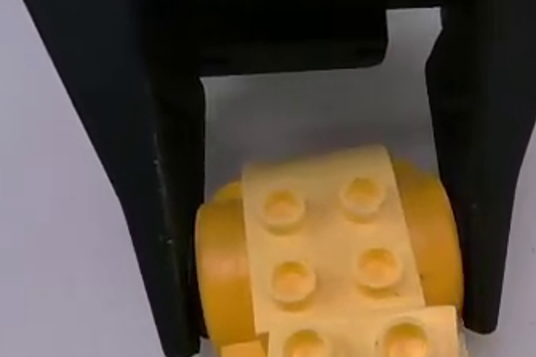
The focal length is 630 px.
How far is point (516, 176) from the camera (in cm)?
12.4
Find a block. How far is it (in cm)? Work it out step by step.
Location: (330, 253)
Edge pixels: (247, 251), (405, 225)
Span in pixels = √((405 - 247)² + (251 - 225)²) = 160 px
Actual span ≈ 3.1 cm
Depth = focal length × actual span / span in pixels = 630 × 3.1 / 160 = 12.2 cm
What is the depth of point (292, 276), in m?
0.117
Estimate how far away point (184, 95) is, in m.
0.140
